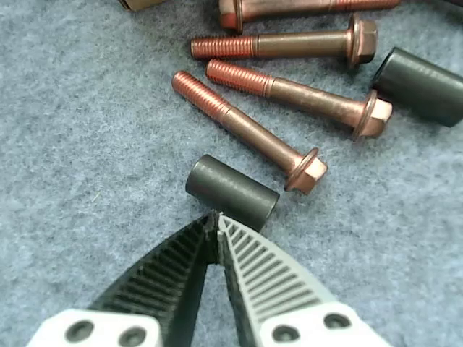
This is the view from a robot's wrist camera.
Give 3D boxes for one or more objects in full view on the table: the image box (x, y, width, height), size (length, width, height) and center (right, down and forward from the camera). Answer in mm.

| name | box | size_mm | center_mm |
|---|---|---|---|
| copper flange bolt | [206, 59, 186, 80] | [73, 15, 16] | [24, -32, 131] |
| copper flange bolt | [172, 71, 156, 123] | [73, 17, 18] | [5, -20, 132] |
| copper flange bolt | [191, 14, 187, 53] | [72, 16, 15] | [19, -52, 134] |

